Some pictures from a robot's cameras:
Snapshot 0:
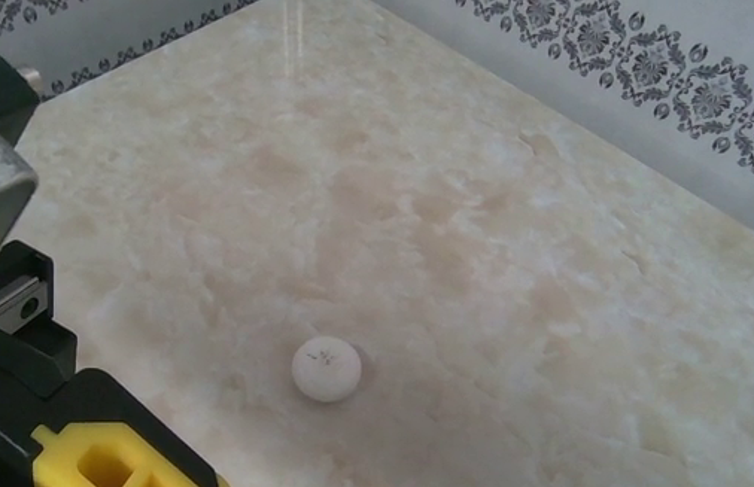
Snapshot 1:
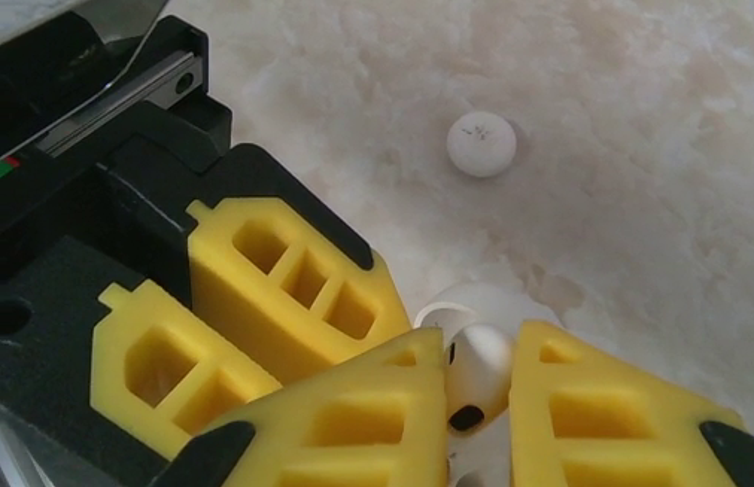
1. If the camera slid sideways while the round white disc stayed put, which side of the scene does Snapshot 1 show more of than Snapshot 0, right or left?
Left
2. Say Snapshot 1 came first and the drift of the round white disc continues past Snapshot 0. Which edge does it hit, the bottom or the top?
The bottom
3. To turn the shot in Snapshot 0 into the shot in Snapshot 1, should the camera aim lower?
Yes
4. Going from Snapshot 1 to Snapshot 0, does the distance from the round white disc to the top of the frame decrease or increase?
Increase
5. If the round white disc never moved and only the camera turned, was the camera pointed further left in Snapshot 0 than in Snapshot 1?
No
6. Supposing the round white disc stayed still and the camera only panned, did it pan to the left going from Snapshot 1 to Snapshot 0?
No
